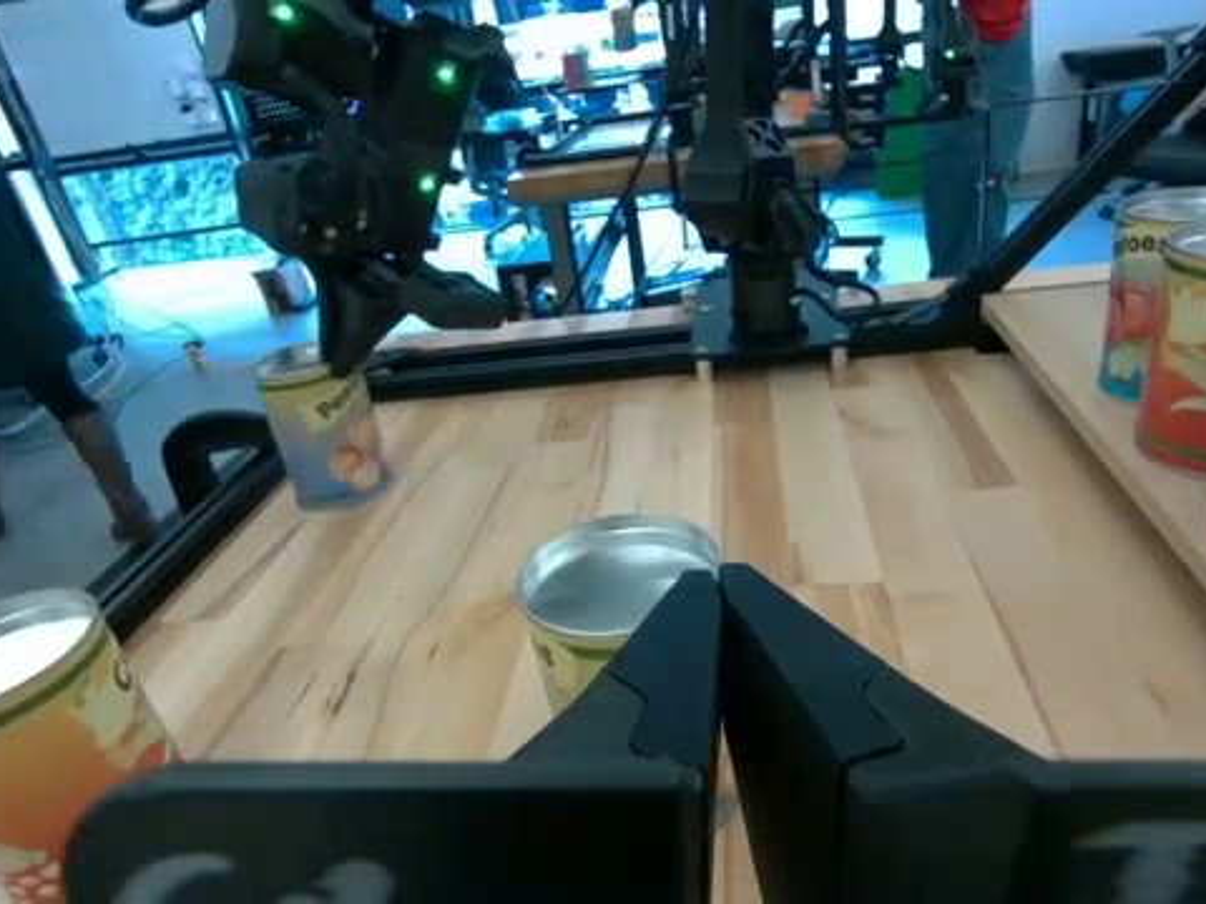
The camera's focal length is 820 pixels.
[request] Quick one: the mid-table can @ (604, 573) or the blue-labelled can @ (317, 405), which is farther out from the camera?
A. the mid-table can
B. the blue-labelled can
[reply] B.
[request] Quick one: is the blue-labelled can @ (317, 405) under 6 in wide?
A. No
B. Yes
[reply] B.
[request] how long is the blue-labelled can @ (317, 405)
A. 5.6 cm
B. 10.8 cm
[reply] B.
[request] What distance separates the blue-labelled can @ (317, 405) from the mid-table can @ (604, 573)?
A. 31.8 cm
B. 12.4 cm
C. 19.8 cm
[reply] A.
